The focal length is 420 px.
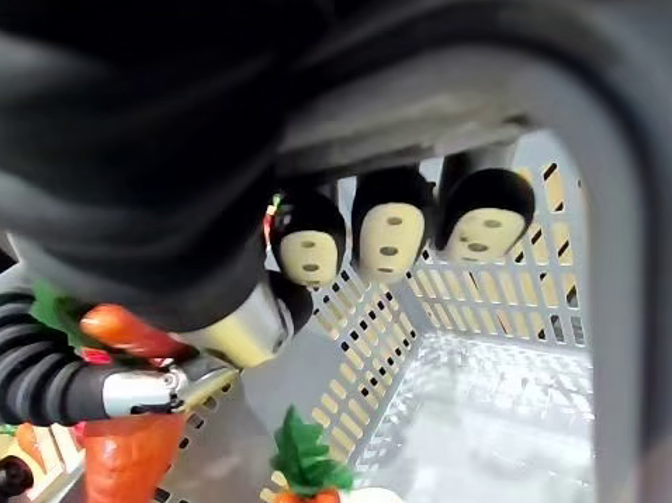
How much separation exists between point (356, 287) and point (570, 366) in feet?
0.50

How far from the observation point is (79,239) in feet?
0.19

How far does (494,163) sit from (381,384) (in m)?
0.28

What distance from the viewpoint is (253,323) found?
0.09m

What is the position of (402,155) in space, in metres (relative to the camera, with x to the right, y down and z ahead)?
(0.010, -0.015, 0.069)

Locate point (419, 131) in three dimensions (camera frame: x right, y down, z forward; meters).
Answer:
(0.012, -0.017, 0.064)

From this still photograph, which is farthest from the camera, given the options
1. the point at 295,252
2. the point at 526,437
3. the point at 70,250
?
the point at 526,437

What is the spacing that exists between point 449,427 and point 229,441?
0.16 m

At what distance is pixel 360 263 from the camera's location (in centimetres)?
10.7

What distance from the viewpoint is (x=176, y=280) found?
0.07 m

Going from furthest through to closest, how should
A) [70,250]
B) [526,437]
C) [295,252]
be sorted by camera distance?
[526,437] > [295,252] > [70,250]

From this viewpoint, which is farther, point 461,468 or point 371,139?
point 461,468

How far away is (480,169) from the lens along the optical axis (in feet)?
0.32

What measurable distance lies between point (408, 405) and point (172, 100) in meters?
0.32

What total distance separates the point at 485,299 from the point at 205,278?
28.1 cm

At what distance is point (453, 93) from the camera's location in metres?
0.06

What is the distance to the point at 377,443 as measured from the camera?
1.054 feet

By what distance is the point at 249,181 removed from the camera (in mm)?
65

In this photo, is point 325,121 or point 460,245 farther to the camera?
point 460,245

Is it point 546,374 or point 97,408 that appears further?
point 546,374

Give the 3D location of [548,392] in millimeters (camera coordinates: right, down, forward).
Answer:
(140, 94, 285)

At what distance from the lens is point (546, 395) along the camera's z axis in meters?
0.29

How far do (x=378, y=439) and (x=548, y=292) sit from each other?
0.533ft
